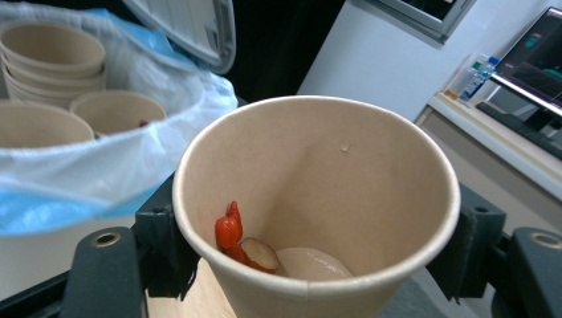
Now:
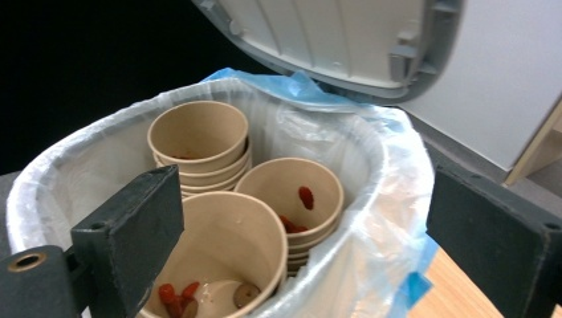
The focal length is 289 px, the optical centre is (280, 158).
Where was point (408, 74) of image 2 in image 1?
[218, 47]
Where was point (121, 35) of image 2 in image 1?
out of view
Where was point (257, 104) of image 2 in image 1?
[125, 49]
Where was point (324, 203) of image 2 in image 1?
hidden
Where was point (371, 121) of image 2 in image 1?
[205, 82]
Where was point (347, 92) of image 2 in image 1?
[191, 55]
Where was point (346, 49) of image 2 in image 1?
[190, 21]
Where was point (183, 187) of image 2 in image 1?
[26, 88]
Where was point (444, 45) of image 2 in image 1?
[230, 30]
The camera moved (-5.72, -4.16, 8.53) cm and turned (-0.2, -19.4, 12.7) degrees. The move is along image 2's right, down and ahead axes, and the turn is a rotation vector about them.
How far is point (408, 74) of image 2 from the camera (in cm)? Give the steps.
Same point in image 1: (218, 47)
Lens distortion: small
Without the rotation = (218, 47) rotated by (0.2, 19.4, -12.7) degrees = (294, 54)
Disparity in x = 294 - 408 = -114 px
Pixels from centre = 294 - 280 = 14 px
Depth = (focal length × move right - pixels from centre × move ahead) / disparity = (289 × (-5.72) - 14 × 8.53) / (-114) = (-1653.08 - 119.42) / (-114) = -1772.5 / (-114) = 15.5 cm
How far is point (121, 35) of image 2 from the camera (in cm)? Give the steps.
Same point in image 1: out of view, so can't triangulate
Estimated depth ≈ 75.6 cm
